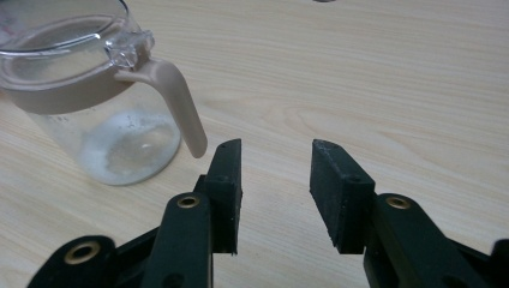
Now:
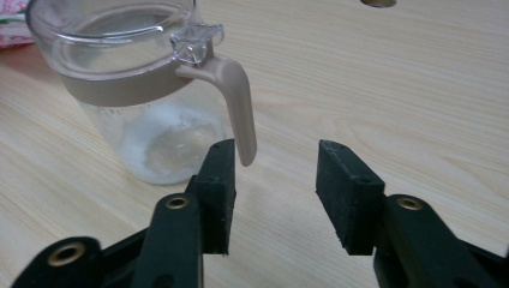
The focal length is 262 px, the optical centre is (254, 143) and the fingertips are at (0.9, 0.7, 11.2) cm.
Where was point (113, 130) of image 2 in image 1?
[65, 136]
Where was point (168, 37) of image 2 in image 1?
[103, 46]
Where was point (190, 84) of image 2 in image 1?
[132, 87]
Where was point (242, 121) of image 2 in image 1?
[184, 117]
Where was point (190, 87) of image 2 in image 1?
[132, 89]
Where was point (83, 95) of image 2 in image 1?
[28, 105]
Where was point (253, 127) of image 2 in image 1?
[200, 122]
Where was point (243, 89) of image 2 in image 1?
[179, 87]
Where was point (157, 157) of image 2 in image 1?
[118, 159]
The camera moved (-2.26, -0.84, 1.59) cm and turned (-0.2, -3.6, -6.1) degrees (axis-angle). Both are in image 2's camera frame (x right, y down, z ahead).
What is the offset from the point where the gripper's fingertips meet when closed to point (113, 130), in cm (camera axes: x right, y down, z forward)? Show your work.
In image 1: (65, 136)
Lens distortion: small
With the camera's turn undone = (65, 136) rotated by (0.2, 3.6, 6.1) degrees = (91, 117)
Shift in x = 91 − 113 = -22 px
Pixels from centre = 91 − 254 = -163 px
Depth = (focal length × move right − pixels from centre × move ahead) / shift = (262 × (-2.26) − (-163) × 1.59) / (-22) = (-592.12 − (-259.17)) / (-22) = -332.95 / (-22) = 15.1 cm
Right of the camera = (x − centre x) × depth / focal length = (113 − 254) × 15.1 / 262 = -8.1 cm
Down from the camera = (y − centre y) × depth / focal length = (130 − 143) × 15.1 / 262 = -0.7 cm
From the fingertips = (right, down, depth) − fingertips = (-8.1, -0.7, 15.1) − (0.9, 0.7, 11.2) = (-9.0, -1.4, 3.9) cm
Is that point where the fingertips would close? no
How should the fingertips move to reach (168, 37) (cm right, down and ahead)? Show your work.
In image 1: (103, 46)
Lens distortion: small
With the camera's turn undone = (103, 46) rotated by (0.2, 3.6, 6.1) degrees = (135, 34)
Shift in x = 135 − 168 = -33 px
Pixels from centre = 135 − 254 = -119 px
Depth = (focal length × move right − pixels from centre × move ahead) / shift = (262 × (-2.26) − (-119) × 1.59) / (-33) = (-592.12 − (-189.21)) / (-33) = -402.91 / (-33) = 12.2 cm
Right of the camera = (x − centre x) × depth / focal length = (168 − 254) × 12.2 / 262 = -4.0 cm
Down from the camera = (y − centre y) × depth / focal length = (37 − 143) × 12.2 / 262 = -4.9 cm
From the fingertips = (right, down, depth) − fingertips = (-4.0, -4.9, 12.2) − (0.9, 0.7, 11.2) = (-4.9, -5.6, 1.0) cm
Is that point where the fingertips would close? no
